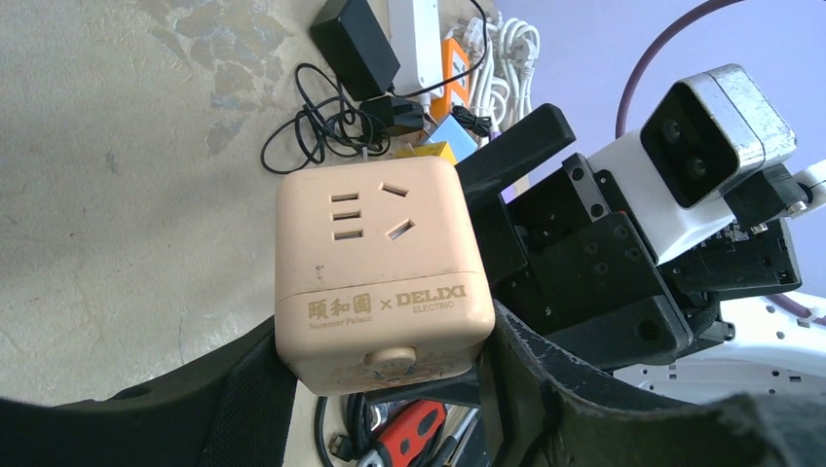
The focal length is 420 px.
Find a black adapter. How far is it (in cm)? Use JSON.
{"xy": [345, 29], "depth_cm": 30.6}
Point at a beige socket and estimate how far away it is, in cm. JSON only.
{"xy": [386, 304], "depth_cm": 10.4}
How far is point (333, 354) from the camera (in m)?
0.102
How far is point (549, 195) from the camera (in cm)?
20.7
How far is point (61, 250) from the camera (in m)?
0.184
